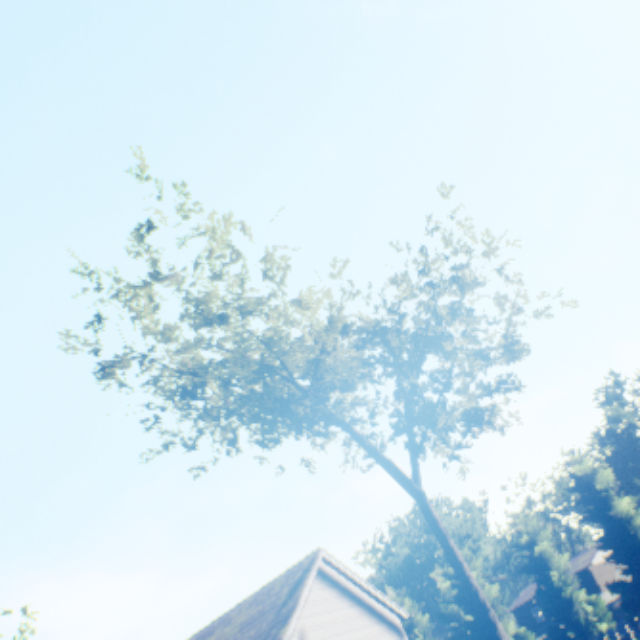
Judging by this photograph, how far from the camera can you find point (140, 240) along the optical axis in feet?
69.1

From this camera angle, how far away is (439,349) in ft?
85.1

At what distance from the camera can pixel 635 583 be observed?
107 feet

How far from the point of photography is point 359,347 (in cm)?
2569

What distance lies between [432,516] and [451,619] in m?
46.5

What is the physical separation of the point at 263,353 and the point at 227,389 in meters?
2.23

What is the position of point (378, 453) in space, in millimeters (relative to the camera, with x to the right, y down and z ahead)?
(2547, 5538, 24597)

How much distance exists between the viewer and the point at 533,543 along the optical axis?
123 ft

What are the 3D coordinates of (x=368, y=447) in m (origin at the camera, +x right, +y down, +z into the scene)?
(2.18, 5.35, 24.90)

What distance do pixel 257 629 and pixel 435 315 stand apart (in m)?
16.8

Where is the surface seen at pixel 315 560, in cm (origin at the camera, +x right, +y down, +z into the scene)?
(-3, 1211, 3018)

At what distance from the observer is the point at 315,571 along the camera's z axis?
2973 cm

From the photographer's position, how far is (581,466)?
36.0 m

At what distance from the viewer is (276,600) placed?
29.6m

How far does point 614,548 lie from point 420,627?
16465mm

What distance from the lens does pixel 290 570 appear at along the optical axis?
31.8 metres

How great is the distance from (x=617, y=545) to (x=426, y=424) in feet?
62.4
